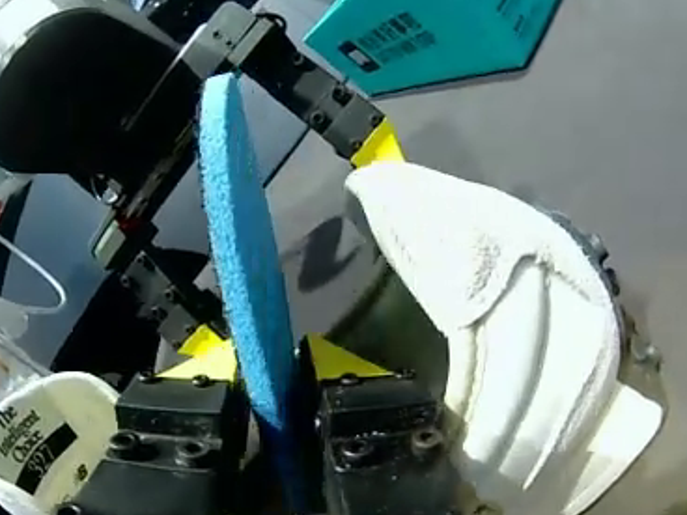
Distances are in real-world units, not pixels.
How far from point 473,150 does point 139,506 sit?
11.90 inches

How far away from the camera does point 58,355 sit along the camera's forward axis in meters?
2.348

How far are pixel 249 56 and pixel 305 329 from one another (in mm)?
253

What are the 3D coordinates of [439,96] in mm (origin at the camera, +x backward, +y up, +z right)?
(-393, 168, 108)

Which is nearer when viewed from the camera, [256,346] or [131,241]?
[256,346]

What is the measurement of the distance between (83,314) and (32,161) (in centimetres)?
279.3

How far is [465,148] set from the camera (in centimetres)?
30.0

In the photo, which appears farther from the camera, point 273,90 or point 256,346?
point 273,90

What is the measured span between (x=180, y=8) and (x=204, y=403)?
8.915ft

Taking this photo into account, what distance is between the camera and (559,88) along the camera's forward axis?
0.233 metres

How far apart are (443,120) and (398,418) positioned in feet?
1.086

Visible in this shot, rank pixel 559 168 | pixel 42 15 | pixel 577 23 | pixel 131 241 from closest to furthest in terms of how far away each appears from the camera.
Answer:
1. pixel 42 15
2. pixel 131 241
3. pixel 559 168
4. pixel 577 23

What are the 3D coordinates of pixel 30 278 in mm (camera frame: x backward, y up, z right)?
(-2182, -246, -2185)

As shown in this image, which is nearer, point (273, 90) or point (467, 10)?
point (273, 90)

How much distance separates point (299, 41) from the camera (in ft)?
7.329

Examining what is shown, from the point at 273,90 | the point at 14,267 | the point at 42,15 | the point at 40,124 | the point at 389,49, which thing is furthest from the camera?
the point at 14,267

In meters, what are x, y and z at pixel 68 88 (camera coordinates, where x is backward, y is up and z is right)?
(-0.098, 0.054, -0.089)

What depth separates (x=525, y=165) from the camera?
232 millimetres

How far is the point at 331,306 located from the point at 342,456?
0.855ft

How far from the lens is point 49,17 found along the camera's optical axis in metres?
0.073

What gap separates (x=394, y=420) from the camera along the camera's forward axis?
82 mm

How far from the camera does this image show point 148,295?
0.527ft

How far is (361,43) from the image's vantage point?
1.420 ft
